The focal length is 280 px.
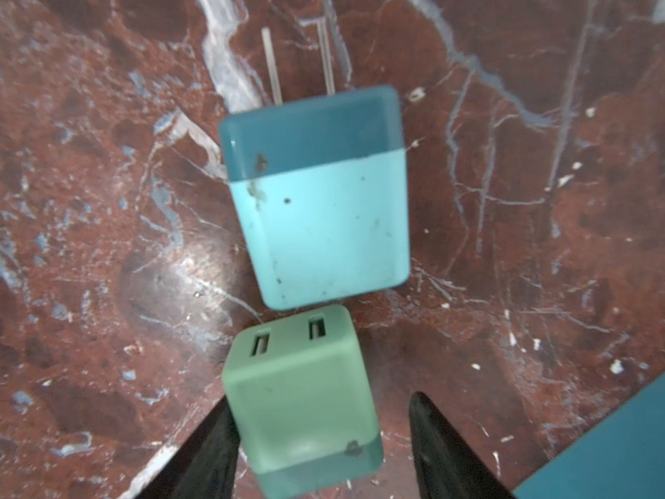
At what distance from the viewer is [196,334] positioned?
9.8 centimetres

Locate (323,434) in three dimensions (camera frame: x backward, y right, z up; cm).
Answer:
(-8.1, -0.3, -5.0)

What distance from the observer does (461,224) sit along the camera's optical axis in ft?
0.32

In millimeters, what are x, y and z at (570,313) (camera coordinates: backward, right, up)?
(-114, 94, -24)

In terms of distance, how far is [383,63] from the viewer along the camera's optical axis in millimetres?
82

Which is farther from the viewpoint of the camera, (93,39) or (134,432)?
(134,432)

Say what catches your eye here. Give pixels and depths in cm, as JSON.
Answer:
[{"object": "marble table", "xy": [56, 216], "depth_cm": 8.2}]

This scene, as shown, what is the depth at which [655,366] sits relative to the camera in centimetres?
12.6

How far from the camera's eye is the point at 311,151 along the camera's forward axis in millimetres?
60

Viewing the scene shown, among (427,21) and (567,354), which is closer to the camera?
(427,21)

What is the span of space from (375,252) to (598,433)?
0.15 meters

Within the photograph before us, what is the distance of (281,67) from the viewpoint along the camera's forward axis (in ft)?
0.26

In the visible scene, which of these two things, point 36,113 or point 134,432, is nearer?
point 36,113

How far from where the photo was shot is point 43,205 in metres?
0.08

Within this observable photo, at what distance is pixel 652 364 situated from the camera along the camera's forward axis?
0.13 m

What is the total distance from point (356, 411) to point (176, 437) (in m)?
0.08

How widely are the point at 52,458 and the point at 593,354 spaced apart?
0.724 ft

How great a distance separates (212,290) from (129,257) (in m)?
0.03
